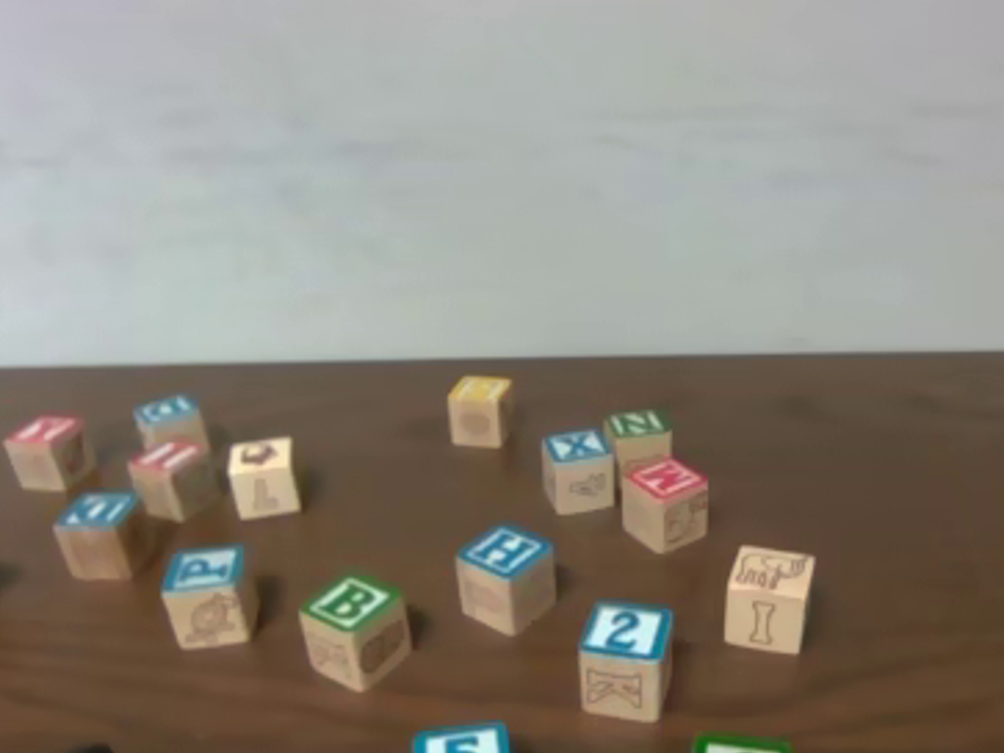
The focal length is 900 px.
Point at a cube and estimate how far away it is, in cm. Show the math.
Pixel: (626, 638)
Edge pixels: (625, 604), (625, 718)
Size in pixels = 718 − 604 = 114 px
Physical size ≈ 4.1 cm
Distance = focal length × physical size / size in pixels = 900 × 4.1 / 114 = 32.4 cm
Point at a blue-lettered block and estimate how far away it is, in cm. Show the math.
Pixel: (208, 585)
Edge pixels: (206, 548), (214, 647)
Size in pixels = √((214 − 206)² + (647 − 548)²) = 99 px
Physical size ≈ 4.1 cm
Distance = focal length × physical size / size in pixels = 900 × 4.1 / 99 = 37.3 cm
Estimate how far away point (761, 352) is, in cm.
61.4
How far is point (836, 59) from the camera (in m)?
0.52
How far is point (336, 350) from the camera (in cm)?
63.0
